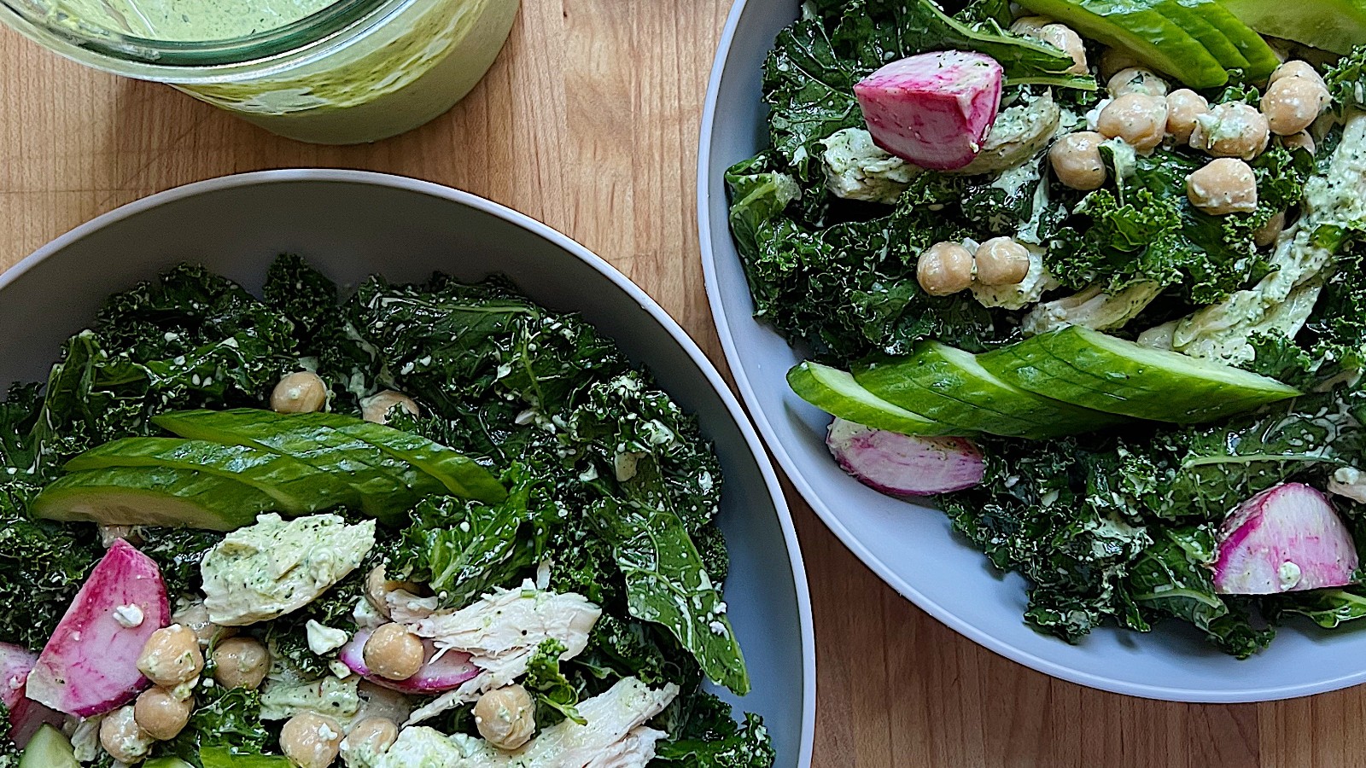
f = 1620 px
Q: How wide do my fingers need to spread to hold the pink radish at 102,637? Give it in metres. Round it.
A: approx. 0.02 m
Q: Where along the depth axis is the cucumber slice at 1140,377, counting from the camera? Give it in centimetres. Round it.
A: approx. 30 cm
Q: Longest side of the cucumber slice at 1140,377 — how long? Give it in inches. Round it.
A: approx. 2 in
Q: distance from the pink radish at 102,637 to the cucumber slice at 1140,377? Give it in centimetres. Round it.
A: approx. 20 cm
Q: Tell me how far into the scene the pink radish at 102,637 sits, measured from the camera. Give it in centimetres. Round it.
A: approx. 31 cm
